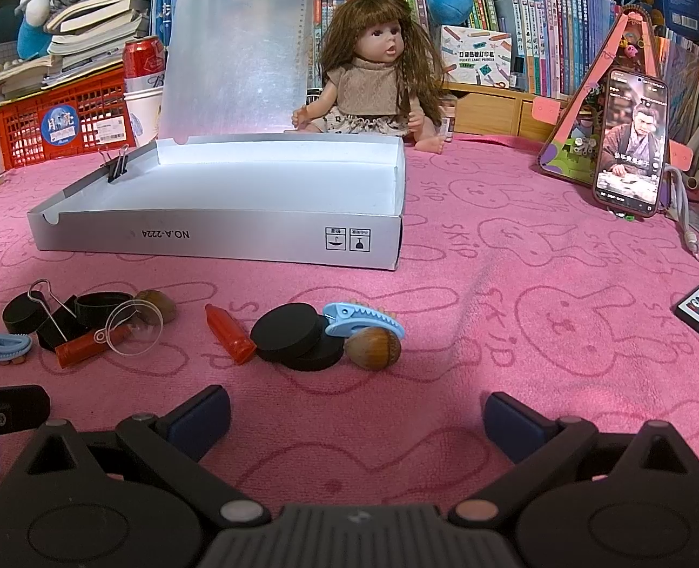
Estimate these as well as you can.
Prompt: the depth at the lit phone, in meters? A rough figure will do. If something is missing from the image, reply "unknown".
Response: 0.35 m.

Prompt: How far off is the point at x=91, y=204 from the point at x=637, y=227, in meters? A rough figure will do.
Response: 0.56 m.

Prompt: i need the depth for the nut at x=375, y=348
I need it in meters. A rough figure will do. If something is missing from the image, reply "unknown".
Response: 0.17 m.

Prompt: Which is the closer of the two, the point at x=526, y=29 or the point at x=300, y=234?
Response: The point at x=300, y=234.

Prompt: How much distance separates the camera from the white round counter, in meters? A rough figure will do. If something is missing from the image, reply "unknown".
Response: unknown

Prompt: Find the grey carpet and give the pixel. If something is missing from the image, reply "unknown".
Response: unknown

